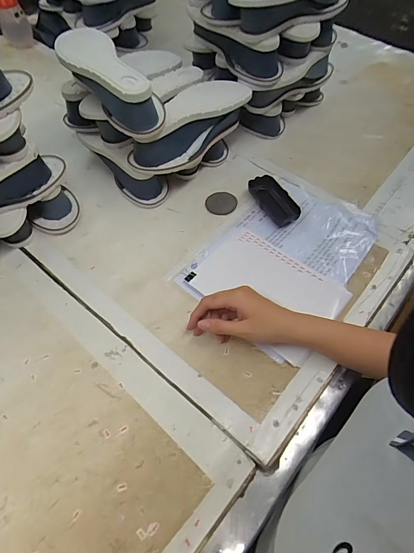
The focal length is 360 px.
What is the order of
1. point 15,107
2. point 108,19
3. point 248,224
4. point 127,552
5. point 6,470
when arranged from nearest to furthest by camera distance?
point 127,552 < point 6,470 < point 15,107 < point 248,224 < point 108,19

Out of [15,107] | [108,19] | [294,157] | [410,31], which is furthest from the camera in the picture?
[410,31]

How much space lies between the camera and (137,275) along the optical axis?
22.75 inches

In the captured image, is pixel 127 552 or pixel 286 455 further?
pixel 286 455

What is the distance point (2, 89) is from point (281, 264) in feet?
1.509

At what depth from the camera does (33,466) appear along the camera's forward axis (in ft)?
1.411

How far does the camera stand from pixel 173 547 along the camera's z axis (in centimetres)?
39.0

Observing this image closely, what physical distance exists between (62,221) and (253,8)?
17.94 inches

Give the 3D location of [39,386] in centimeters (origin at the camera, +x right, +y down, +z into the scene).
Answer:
(-22.4, 14.7, 48.1)

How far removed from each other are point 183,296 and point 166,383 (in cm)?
13.5

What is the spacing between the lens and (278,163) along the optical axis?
0.718 meters

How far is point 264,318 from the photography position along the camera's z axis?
0.468 meters

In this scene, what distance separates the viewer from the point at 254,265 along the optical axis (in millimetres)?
579

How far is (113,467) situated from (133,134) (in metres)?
0.463

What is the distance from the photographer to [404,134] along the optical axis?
2.498ft

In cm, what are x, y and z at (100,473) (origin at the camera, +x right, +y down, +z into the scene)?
(-12.6, 23.2, 42.5)

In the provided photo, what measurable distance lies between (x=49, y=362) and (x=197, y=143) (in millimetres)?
427

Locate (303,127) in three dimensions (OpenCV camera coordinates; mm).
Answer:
(209, -321, 778)

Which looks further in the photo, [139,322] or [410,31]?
[410,31]

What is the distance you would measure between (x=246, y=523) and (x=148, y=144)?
54.6 centimetres

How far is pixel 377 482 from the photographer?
238 mm

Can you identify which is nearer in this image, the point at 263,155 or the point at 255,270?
the point at 255,270

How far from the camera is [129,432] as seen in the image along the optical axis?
450mm
